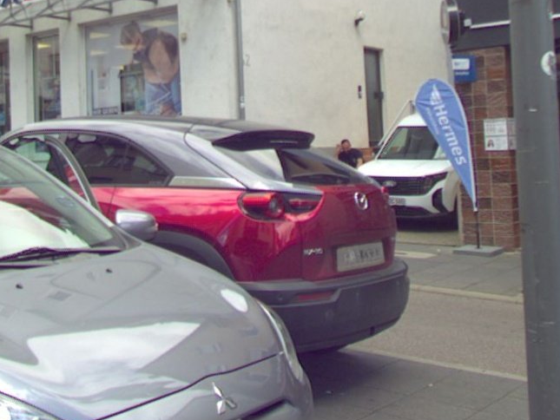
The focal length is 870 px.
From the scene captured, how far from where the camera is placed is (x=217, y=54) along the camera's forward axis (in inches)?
566

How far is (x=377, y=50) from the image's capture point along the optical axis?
747 inches

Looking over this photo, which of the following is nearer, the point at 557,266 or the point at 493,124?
the point at 557,266

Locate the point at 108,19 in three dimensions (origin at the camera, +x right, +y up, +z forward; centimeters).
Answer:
(-321, 345, 1573)

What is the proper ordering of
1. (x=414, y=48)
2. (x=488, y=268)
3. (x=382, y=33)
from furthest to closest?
(x=414, y=48) > (x=382, y=33) > (x=488, y=268)

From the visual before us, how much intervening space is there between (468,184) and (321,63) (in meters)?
3.99

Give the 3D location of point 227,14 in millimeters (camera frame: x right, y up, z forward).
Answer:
(-884, 3171, 14286)

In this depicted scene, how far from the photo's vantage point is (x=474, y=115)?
12253 millimetres

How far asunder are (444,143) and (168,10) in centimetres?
566

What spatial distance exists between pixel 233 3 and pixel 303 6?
2.26 metres

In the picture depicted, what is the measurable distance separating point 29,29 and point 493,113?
9415mm

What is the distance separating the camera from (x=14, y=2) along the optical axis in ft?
56.1

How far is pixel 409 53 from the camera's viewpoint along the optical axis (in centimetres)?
2014

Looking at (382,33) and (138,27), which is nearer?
(138,27)

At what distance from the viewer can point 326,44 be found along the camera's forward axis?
17.0m

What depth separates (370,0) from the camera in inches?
732

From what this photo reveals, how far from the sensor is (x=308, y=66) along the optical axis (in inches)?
648

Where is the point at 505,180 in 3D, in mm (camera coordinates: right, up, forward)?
(2933, 424, 12143)

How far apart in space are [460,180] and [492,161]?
1.99 m

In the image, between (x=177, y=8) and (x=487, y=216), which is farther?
(x=177, y=8)

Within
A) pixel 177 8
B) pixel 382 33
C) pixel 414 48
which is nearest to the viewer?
pixel 177 8

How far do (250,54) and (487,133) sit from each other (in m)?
4.47

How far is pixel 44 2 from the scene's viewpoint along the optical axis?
16614 millimetres
